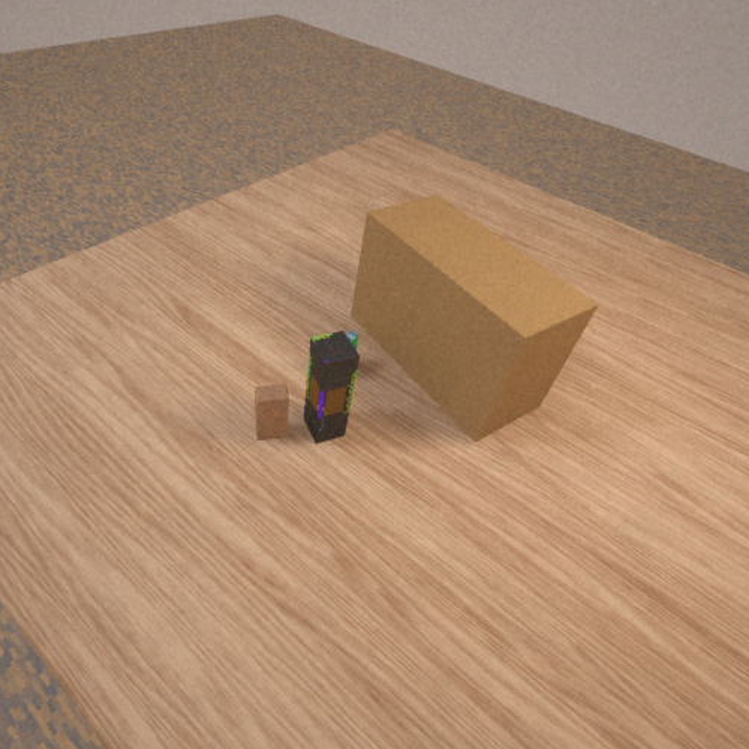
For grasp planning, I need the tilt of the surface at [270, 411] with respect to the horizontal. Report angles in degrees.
90
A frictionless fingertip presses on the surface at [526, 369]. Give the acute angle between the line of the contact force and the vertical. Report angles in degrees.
90
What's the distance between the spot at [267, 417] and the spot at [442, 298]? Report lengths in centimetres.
23
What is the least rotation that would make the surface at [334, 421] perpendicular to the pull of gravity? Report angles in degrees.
90
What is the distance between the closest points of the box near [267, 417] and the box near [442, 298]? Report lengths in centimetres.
18
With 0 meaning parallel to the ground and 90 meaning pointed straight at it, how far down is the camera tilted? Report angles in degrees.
45
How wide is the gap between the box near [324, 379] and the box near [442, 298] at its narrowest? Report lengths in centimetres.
12
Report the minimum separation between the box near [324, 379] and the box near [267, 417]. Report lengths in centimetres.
2
